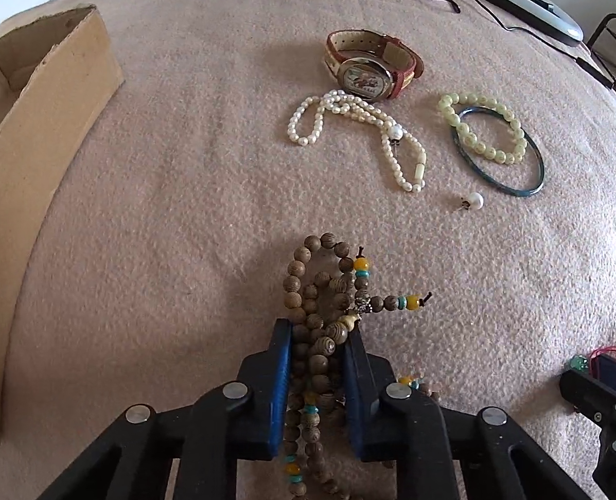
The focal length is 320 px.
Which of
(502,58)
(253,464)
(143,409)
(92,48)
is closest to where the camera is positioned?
(143,409)

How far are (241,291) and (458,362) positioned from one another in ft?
0.320

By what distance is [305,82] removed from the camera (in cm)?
17.4

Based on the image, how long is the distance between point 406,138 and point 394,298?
9.2cm

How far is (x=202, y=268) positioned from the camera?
12.9 cm

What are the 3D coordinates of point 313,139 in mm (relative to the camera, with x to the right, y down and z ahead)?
(2, -56, 155)

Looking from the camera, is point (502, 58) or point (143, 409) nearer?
point (143, 409)

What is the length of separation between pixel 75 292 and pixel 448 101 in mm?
237

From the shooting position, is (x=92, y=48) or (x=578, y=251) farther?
(x=578, y=251)

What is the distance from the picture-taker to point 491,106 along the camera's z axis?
0.575 feet

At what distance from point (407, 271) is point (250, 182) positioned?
82 millimetres

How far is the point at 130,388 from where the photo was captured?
0.109m

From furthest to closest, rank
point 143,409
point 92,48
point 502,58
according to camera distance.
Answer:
point 502,58 → point 92,48 → point 143,409

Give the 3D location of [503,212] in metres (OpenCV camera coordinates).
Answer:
(0.105, -0.020, 0.148)

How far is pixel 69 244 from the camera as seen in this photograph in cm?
12.9

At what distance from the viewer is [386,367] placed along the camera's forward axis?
90 millimetres

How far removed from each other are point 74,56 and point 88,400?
17.2cm

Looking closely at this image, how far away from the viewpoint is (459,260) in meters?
0.137

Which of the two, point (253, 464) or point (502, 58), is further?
point (502, 58)

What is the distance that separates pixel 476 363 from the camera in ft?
0.394

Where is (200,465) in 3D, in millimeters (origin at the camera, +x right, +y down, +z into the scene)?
(-22, 44, 52)

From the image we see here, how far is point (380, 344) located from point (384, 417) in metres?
0.052

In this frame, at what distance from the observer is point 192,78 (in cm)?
17.2
